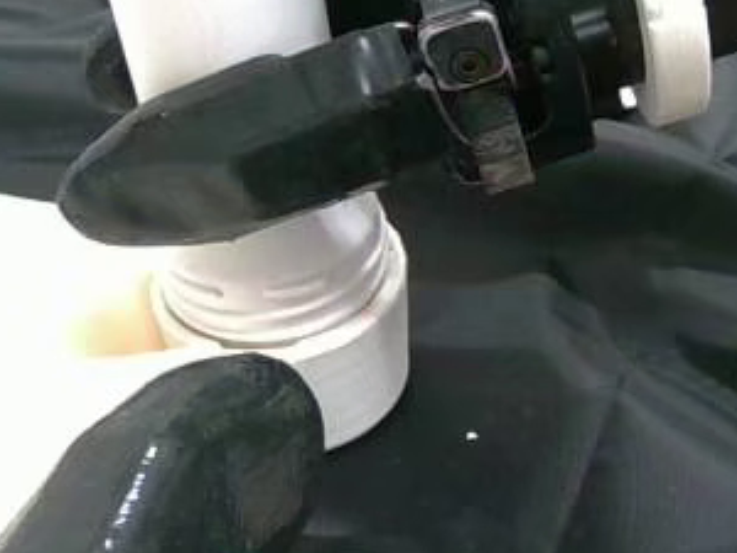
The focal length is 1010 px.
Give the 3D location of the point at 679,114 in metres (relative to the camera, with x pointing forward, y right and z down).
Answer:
(0.163, 0.052, -0.027)

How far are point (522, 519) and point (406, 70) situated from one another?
10.1 cm

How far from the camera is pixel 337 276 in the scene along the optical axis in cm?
20.7

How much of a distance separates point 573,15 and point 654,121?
0.02 metres

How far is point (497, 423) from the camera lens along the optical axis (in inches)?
8.97

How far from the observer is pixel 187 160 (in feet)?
0.54

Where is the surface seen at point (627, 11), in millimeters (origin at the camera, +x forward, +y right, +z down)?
(158, 42, -43)

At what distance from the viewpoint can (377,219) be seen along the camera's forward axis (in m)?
0.22

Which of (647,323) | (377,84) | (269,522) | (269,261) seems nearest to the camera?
(269,522)

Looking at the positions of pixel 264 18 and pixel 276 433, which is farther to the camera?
pixel 264 18

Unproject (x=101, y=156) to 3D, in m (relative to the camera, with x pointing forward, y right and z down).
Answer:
(0.174, -0.044, -0.020)

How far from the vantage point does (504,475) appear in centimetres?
21.7

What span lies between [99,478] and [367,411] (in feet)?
0.51

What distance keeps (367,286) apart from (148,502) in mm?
144

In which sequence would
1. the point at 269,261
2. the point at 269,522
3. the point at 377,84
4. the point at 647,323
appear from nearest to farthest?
the point at 269,522
the point at 377,84
the point at 269,261
the point at 647,323

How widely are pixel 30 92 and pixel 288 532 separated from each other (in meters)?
0.27

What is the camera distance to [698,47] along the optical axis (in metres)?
0.15

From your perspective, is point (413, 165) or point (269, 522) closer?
point (269, 522)

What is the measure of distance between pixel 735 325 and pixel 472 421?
7.4 centimetres

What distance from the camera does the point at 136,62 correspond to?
0.19m

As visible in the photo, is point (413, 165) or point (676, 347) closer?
point (413, 165)

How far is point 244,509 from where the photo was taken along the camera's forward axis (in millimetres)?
83

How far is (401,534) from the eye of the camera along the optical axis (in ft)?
0.68
